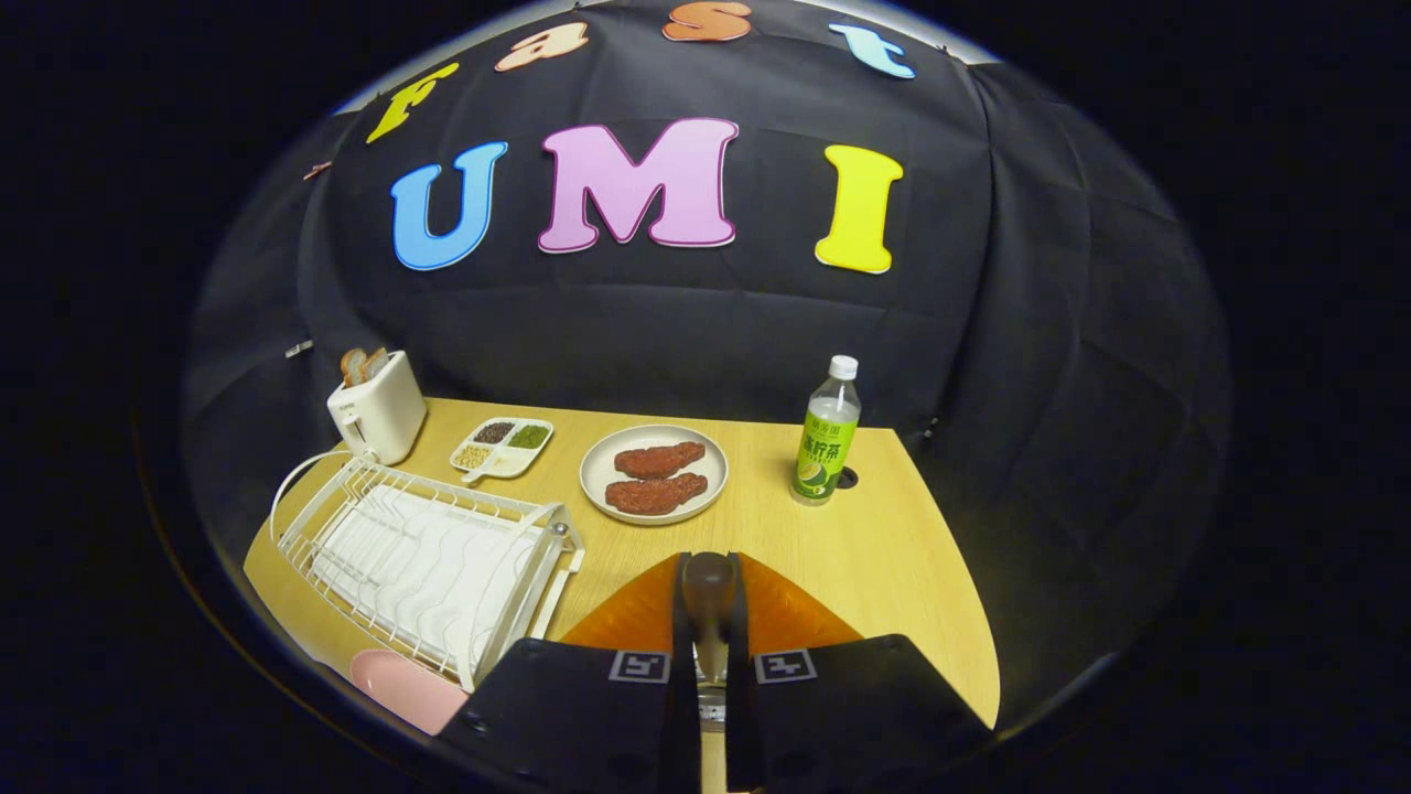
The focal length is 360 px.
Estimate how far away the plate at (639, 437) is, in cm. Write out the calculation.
Physical size ≈ 19.0 cm
Opposite edges: (580, 475), (726, 475)
Size in pixels = 726 - 580 = 146 px
Distance = focal length · physical size / size in pixels = 360 · 19.0 / 146 = 46.8 cm
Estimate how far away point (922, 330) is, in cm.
63.1
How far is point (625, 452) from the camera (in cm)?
47.8
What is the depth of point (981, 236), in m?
0.516
